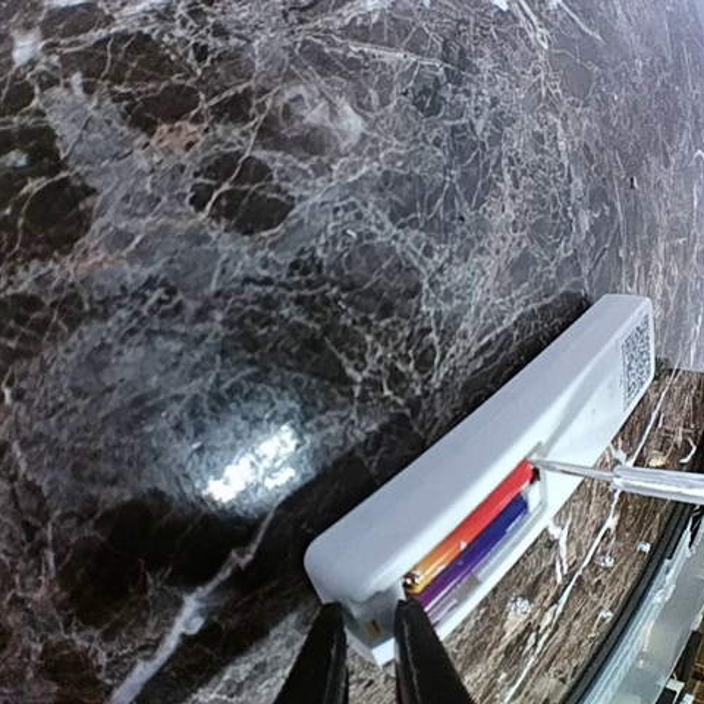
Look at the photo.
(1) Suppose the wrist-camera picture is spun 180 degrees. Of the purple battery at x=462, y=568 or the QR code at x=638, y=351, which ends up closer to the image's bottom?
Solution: the QR code
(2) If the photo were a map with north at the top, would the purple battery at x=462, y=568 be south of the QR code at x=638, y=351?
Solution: yes
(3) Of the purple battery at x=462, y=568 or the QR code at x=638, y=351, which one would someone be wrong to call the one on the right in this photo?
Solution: the purple battery
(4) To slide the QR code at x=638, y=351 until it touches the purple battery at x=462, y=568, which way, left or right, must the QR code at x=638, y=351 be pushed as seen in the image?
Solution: left
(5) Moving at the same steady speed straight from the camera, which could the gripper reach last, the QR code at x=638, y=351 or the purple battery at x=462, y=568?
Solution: the QR code
